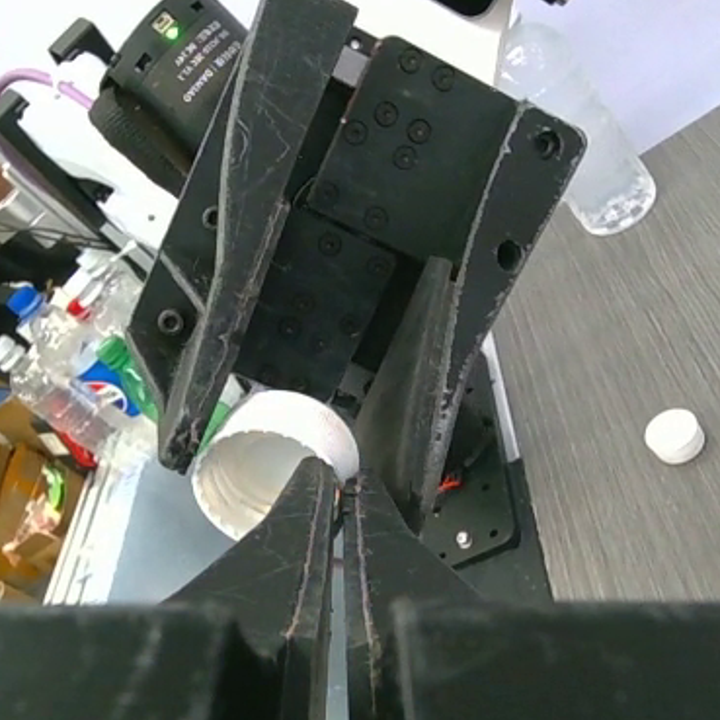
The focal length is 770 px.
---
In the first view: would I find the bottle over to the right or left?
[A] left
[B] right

A

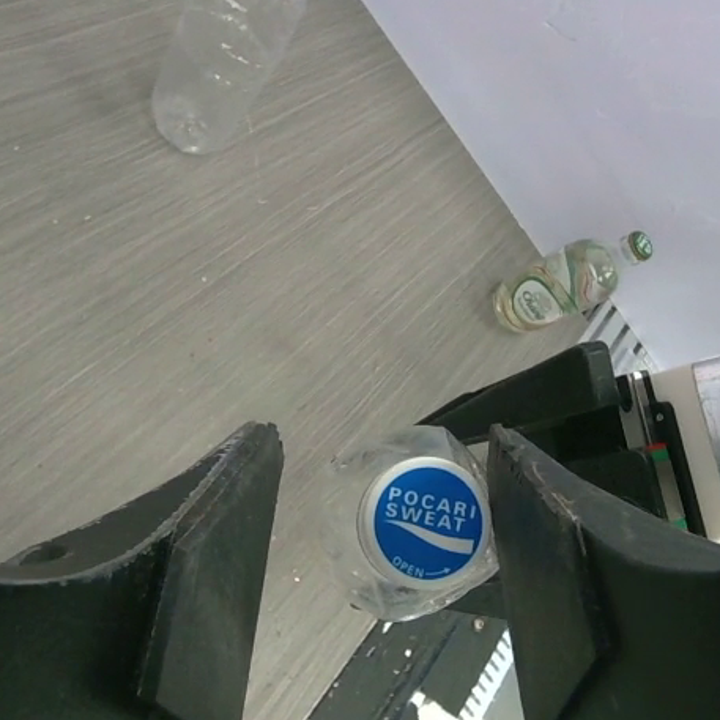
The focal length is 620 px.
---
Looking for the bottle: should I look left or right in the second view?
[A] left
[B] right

A

